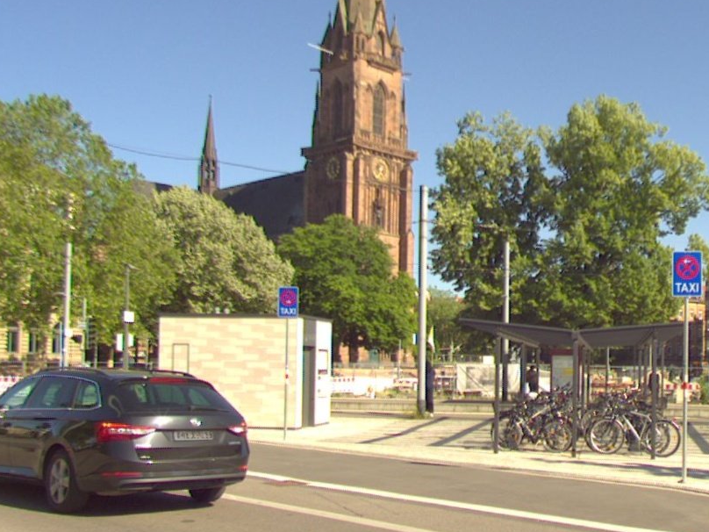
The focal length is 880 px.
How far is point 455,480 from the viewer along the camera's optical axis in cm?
1242

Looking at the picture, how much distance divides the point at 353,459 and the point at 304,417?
847 cm

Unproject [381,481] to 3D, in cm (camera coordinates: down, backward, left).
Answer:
(300, -1255, -40)

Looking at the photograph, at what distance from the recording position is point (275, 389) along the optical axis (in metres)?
22.6

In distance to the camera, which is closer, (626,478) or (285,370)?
(626,478)

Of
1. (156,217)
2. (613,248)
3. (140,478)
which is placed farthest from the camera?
(156,217)

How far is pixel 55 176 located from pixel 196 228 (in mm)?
12075

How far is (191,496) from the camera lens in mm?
10503

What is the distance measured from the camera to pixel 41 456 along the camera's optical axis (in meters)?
9.74

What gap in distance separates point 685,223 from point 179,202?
4168 cm

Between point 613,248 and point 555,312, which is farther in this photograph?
point 555,312

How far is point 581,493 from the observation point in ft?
35.0

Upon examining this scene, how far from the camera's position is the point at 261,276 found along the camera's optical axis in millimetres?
77235

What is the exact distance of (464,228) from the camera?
59.8 metres

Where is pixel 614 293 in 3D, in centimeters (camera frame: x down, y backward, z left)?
(170, -5750, -1761)

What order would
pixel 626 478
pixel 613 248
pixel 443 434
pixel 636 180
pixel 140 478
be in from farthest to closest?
1. pixel 636 180
2. pixel 613 248
3. pixel 443 434
4. pixel 626 478
5. pixel 140 478

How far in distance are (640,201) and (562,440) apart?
44.4m

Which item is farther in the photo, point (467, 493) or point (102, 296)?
point (102, 296)

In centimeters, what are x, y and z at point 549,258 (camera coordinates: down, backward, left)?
(-58, -5677, -1285)

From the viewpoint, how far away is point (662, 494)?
34.7 feet

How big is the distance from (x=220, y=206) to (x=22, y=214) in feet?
55.7

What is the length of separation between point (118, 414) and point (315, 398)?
15227 millimetres

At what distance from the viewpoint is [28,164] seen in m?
66.0
